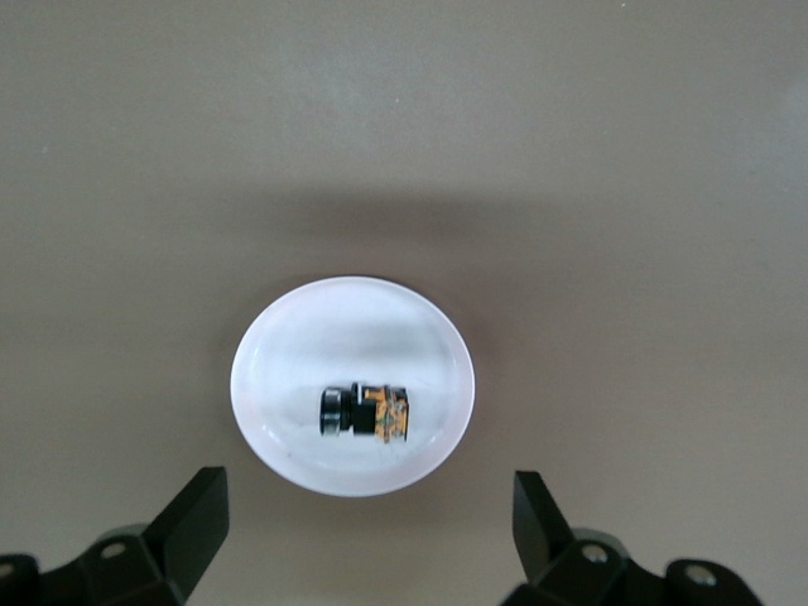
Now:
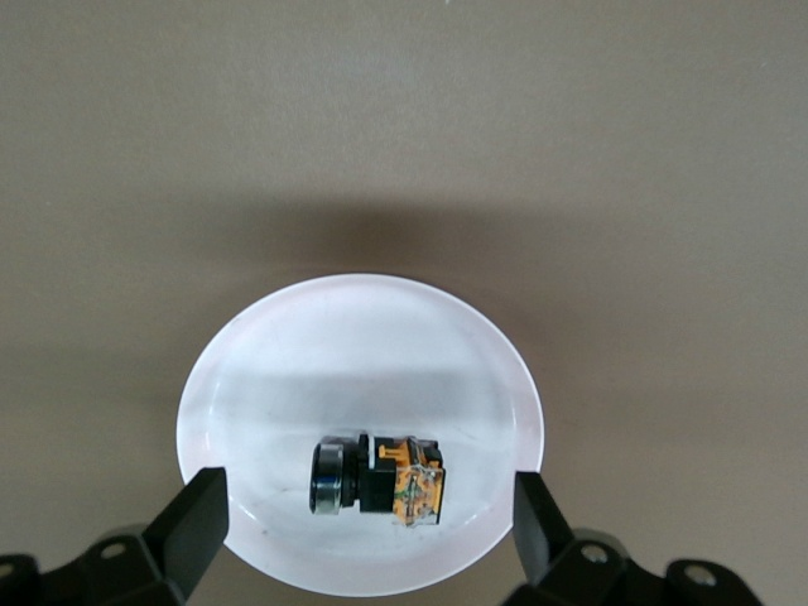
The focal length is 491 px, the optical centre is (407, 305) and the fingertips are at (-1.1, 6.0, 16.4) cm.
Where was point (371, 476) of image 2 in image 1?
[359, 410]
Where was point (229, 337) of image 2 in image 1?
[262, 321]
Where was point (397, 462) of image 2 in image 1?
[376, 400]
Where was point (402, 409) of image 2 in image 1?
[380, 366]
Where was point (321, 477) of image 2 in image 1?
[326, 412]
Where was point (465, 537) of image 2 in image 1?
[425, 452]
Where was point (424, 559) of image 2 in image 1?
[398, 468]
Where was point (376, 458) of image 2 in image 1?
[363, 398]
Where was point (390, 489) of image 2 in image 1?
[372, 417]
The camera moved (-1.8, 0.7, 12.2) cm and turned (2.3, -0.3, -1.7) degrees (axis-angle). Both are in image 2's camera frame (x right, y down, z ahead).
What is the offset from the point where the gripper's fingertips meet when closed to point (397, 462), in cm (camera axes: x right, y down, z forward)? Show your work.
Match in image 1: (376, 400)
Lens distortion: small
Without the rotation = (376, 400) rotated by (-2.3, 0.3, 1.7) degrees = (375, 420)
Shift in y = 420 - 462 = -42 px
Pixels from centre = 420 - 305 = 115 px
Depth = (focal length * move down - pixels from centre * move ahead) / shift = (491 * 0.7 - 115 * 12.2) / (-42) = (343.7 - 1403) / (-42) = -1059.3 / (-42) = 25.2 cm
Right of the camera = (x - centre x) * depth / focal length = (397 - 407) * 25.2 / 491 = -0.5 cm
Down from the camera = (y - centre y) * depth / focal length = (462 - 305) * 25.2 / 491 = 8.1 cm
Offset = (right, down, depth) - fingertips = (-0.5, 8.1, 25.2) - (-1.1, 6.0, 16.4) = (0.6, 2.1, 8.8) cm
Between the fingers? no
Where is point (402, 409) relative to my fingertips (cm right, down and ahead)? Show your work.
Match in image 1: (380, 366)
Lens distortion: small
Without the rotation = (380, 366) rotated by (-2.3, 0.3, 1.7) degrees = (380, 385)
Shift in y = 385 - 409 = -24 px
Pixels from centre = 385 - 305 = 80 px
Depth = (focal length * move down - pixels from centre * move ahead) / shift = (491 * 0.7 - 80 * 12.2) / (-24) = (343.7 - 976) / (-24) = -632.3 / (-24) = 26.3 cm
Right of the camera = (x - centre x) * depth / focal length = (402 - 407) * 26.3 / 491 = -0.3 cm
Down from the camera = (y - centre y) * depth / focal length = (409 - 305) * 26.3 / 491 = 5.6 cm
Offset = (right, down, depth) - fingertips = (-0.3, 5.6, 26.3) - (-1.1, 6.0, 16.4) = (0.8, -0.4, 9.9) cm
Between the fingers? no
